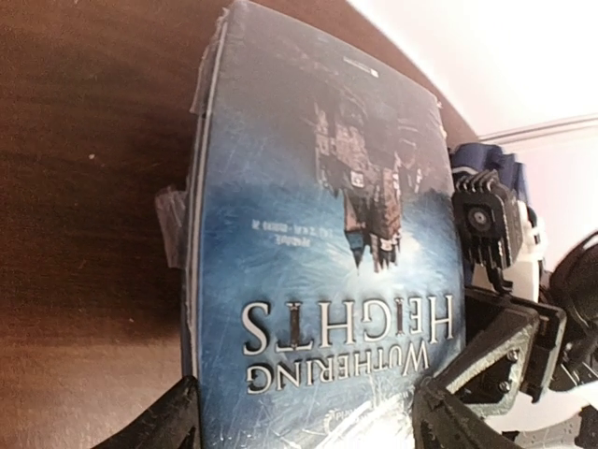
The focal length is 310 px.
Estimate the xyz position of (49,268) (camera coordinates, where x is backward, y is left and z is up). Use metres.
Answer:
(-0.119, 0.128, -0.017)

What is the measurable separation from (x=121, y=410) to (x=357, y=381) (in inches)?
5.14

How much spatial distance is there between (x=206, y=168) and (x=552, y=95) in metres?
0.774

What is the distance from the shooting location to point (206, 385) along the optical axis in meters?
0.085

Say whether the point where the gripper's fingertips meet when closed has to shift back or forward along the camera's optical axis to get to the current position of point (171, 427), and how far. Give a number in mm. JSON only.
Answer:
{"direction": "back", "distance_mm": 25}

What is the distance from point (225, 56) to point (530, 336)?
0.209 metres

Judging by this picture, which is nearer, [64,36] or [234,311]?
[234,311]

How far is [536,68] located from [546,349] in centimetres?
57.9

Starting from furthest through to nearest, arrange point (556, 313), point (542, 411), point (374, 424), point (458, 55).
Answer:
point (542, 411) > point (458, 55) > point (556, 313) > point (374, 424)

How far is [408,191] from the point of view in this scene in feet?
0.491

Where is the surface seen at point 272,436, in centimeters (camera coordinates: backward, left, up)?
(-9.3, 1.2, -6.9)

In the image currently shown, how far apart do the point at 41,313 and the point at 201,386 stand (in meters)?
0.103

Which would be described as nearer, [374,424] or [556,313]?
[374,424]

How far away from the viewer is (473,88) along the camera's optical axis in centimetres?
54.9

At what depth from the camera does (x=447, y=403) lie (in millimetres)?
72

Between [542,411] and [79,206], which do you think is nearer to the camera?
[79,206]

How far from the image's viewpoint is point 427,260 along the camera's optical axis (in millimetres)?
148

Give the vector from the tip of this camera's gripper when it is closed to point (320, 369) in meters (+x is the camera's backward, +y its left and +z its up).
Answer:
(-0.014, -0.004, 0.004)

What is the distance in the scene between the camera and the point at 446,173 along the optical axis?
0.173m

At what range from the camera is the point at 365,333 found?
12.1 centimetres

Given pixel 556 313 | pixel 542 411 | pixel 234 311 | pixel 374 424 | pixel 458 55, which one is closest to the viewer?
pixel 234 311

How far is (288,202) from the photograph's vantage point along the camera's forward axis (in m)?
0.112

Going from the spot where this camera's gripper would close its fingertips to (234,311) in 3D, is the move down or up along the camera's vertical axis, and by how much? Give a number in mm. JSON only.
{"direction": "up", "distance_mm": 29}

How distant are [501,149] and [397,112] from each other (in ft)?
1.232

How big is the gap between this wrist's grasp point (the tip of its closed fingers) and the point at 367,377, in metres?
0.035

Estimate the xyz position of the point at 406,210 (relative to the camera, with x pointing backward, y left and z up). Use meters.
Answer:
(-0.146, -0.048, 0.011)

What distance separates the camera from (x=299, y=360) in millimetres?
103
